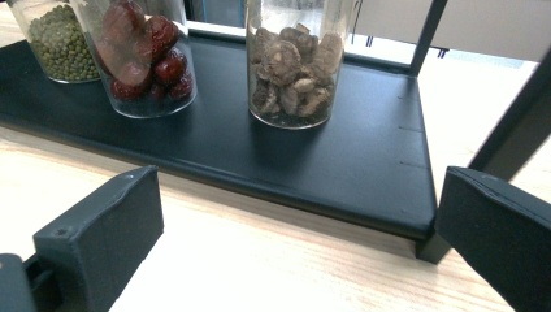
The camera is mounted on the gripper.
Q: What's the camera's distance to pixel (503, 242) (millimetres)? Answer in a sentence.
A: From where the picture was taken, pixel (503, 242) is about 68 mm away.
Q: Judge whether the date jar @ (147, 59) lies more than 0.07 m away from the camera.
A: Yes.
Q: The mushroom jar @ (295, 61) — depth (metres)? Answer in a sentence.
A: The camera sees the mushroom jar @ (295, 61) at a depth of 0.170 m.
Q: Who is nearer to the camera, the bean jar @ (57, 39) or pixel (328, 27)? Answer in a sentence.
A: Comparing how far the bean jar @ (57, 39) and pixel (328, 27) are from the camera, the nearer is pixel (328, 27).
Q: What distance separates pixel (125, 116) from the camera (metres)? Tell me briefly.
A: The camera sees pixel (125, 116) at a depth of 0.199 m.
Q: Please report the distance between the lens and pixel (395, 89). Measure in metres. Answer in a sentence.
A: From the viewpoint of this photo, pixel (395, 89) is 0.244 m away.
